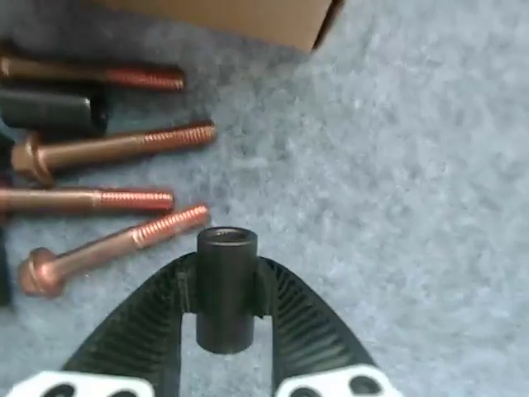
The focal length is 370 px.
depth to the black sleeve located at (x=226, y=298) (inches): 4
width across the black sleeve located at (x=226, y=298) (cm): 2
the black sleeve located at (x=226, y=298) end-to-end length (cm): 4
